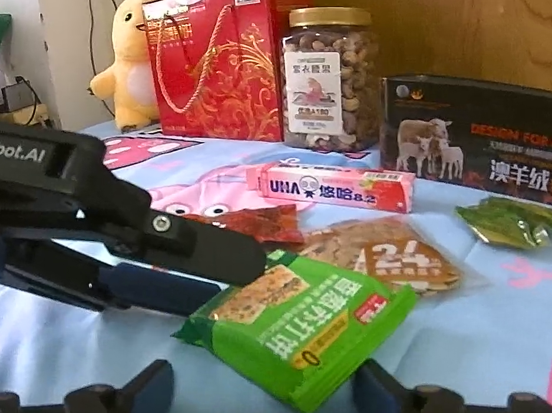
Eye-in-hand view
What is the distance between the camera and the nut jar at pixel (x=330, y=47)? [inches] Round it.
15
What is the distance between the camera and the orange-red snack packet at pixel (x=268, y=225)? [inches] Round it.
10
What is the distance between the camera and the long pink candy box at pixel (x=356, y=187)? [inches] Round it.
11
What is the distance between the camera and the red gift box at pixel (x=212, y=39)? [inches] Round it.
18
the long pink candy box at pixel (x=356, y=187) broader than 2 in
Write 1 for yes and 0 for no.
0
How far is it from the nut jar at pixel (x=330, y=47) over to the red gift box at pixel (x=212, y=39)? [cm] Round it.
15
